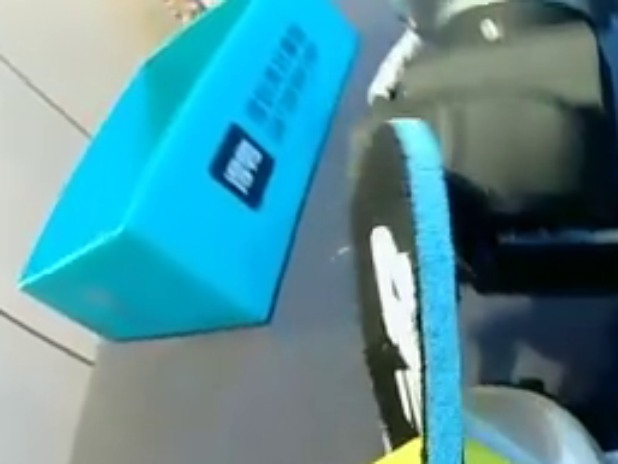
camera depth of the blue insole at 431,357 (inches) ... 3.5
dist the shoe at 547,438 to the blue insole at 431,357 (inches) ... 2.8
pixel 78,224 depth value (inches) ... 23.1
lens-to-pixel 253,58 distance (inches) ... 17.4
the shoe at 547,438 observed depth (inches) ... 5.1
range to pixel 573,373 (inches) ... 8.6
